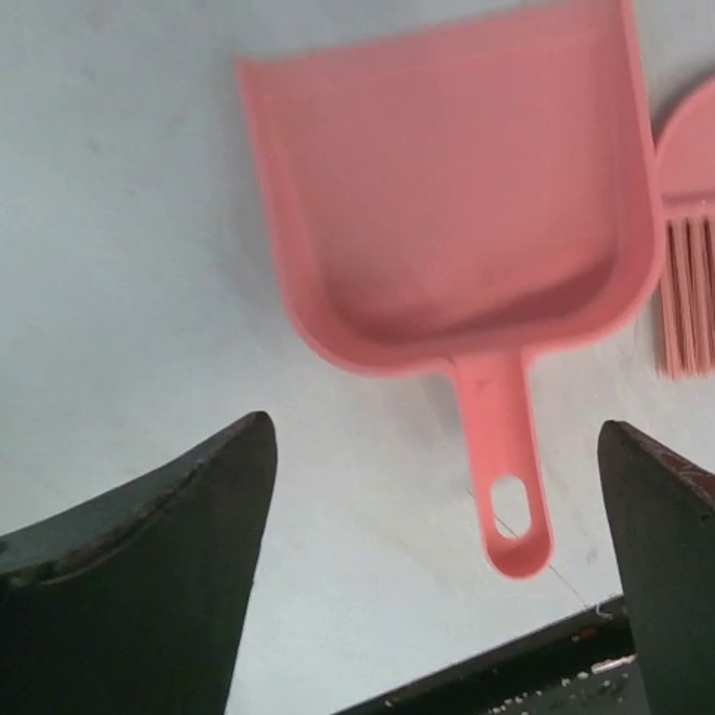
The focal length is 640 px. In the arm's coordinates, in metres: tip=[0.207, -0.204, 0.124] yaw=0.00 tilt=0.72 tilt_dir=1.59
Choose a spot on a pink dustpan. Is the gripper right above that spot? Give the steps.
Pink dustpan: at (453, 140)
Spot straight below the gripper: (442, 363)
Error right in the picture ~ 0.005 m
Error up in the picture ~ 0.085 m
Picture right, in the arm's axes = (cos(yaw), sin(yaw)) = (cos(0.00), sin(0.00)) = (1.000, 0.000)
Picture up, in the arm's axes = (-sin(yaw), cos(yaw)) = (0.000, 1.000)
Move = error right * picture right + error up * picture up = 0.005 * (1.000, 0.000) + 0.085 * (0.000, 1.000) = (0.005, 0.085) m
Target = tip + move = (0.207, -0.204) + (0.005, 0.085) = (0.212, -0.119) m
Length of the move = sqrt(0.005**2 + 0.085**2) = 0.085 m
Lined up (within 0.02 m)? 0.085 >= 0.02, so no
